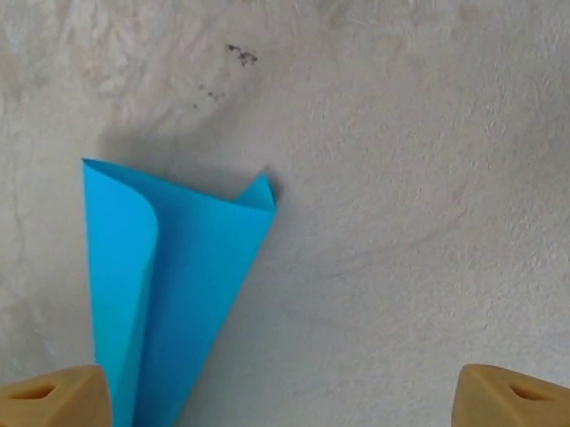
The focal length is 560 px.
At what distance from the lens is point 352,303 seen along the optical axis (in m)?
0.16

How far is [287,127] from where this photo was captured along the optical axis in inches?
6.40

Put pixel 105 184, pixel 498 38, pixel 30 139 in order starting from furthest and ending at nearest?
pixel 30 139, pixel 105 184, pixel 498 38

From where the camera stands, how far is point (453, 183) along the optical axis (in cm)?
13.9

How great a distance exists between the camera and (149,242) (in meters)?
0.19

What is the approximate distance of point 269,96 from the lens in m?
0.16

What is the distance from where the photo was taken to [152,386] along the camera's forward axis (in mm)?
217

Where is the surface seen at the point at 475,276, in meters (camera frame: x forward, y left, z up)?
(0.141, -0.048, -0.016)

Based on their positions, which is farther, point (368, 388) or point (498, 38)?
point (368, 388)

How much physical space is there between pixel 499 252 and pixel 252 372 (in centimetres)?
9.7

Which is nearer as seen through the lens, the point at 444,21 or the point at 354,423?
the point at 444,21

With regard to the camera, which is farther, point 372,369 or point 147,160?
point 147,160

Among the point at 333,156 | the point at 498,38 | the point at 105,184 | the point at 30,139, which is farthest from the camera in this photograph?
the point at 30,139

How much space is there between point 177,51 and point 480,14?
0.316ft

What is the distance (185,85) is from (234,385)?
0.11 metres

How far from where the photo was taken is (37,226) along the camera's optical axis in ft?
0.82

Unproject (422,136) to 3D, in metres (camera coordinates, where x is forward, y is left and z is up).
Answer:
(0.140, -0.035, 0.020)

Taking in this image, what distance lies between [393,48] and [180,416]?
0.16 meters

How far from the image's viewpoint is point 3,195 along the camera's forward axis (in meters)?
0.26

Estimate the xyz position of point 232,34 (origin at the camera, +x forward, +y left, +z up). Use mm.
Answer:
(165, 16, 54)

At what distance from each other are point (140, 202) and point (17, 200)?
101 millimetres

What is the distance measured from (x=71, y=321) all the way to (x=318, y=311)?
13.5 cm

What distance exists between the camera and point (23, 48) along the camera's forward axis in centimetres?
22.7
